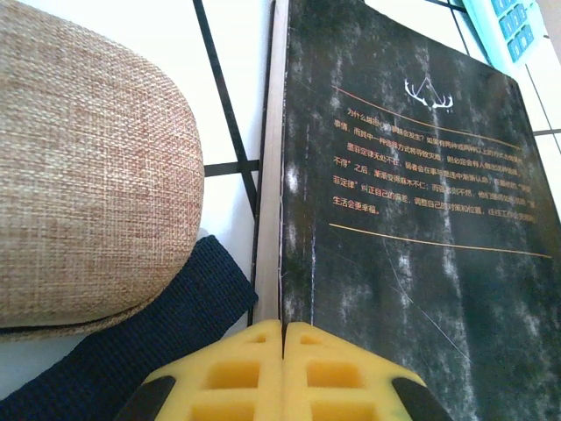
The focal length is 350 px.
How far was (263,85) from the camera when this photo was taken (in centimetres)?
13.1

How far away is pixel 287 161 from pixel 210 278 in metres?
0.043

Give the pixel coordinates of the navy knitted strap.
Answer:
(132, 352)

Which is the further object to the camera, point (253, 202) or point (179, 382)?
point (253, 202)

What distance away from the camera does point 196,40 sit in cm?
12.0

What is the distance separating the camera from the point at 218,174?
0.111 m

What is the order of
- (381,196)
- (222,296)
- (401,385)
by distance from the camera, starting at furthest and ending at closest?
(381,196), (222,296), (401,385)

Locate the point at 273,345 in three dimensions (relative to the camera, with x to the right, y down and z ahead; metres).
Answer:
(-0.001, 0.029, 0.077)

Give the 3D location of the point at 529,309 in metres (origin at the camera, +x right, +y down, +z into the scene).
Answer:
(0.112, 0.043, 0.154)

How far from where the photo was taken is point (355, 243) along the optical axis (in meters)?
0.117

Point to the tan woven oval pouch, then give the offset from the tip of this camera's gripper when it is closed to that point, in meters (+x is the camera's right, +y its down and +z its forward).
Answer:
(88, 175), offset (-0.035, -0.041, -0.033)

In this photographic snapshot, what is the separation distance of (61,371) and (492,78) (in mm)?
240

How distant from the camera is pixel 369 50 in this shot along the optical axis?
0.486 ft

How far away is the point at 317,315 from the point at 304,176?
43 mm

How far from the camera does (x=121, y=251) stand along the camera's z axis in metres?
0.062

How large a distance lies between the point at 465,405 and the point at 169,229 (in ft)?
0.400

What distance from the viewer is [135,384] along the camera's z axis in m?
0.081

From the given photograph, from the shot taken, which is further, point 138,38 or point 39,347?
point 138,38

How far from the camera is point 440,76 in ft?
0.566
